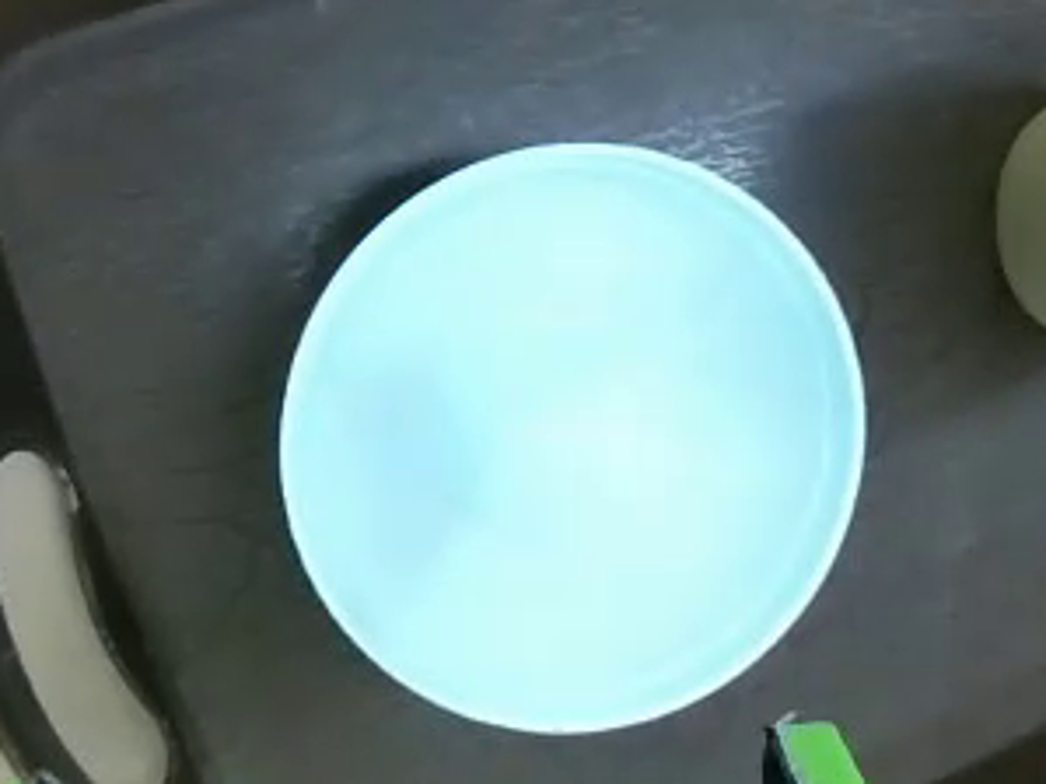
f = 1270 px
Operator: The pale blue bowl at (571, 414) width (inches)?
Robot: About 4.6 in.
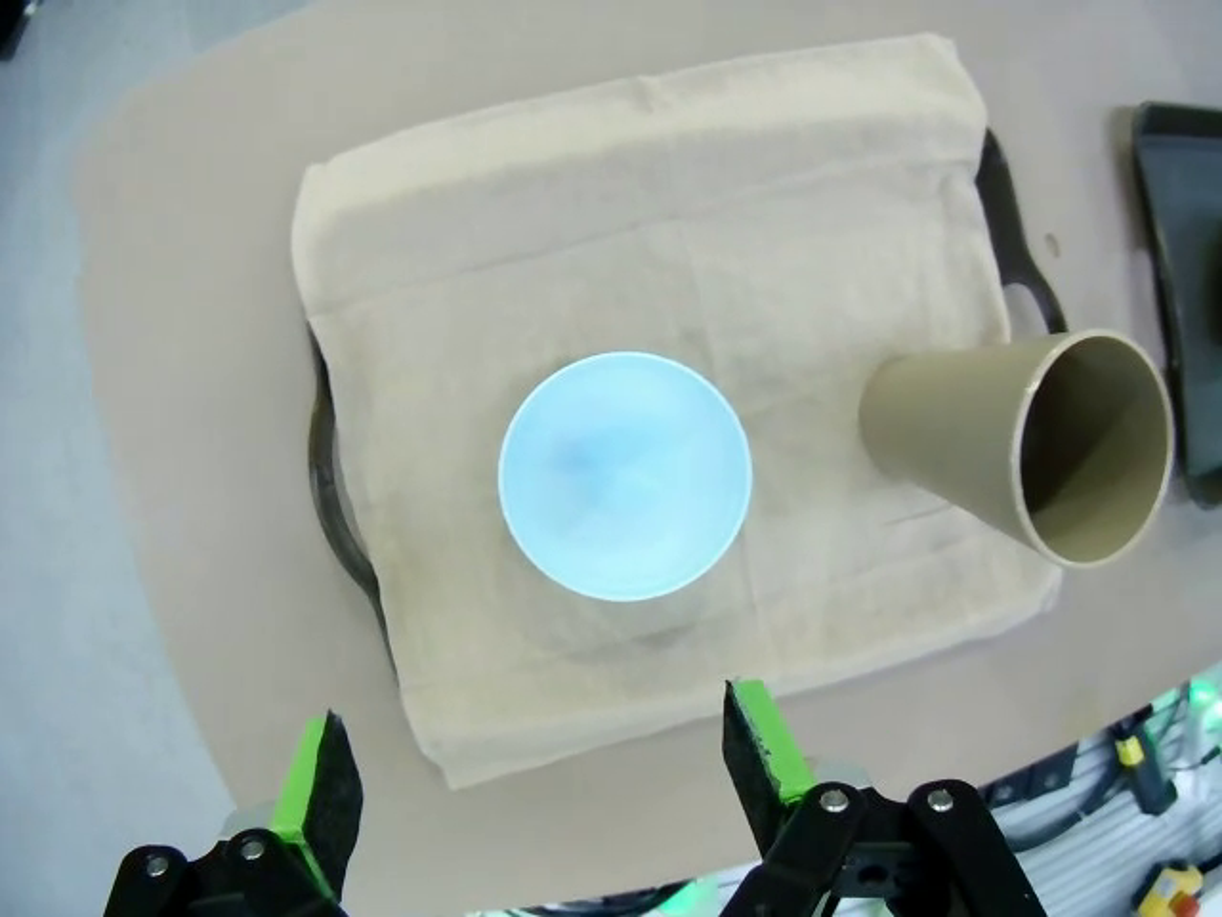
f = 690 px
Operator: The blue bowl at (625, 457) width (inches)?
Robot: About 4.5 in.
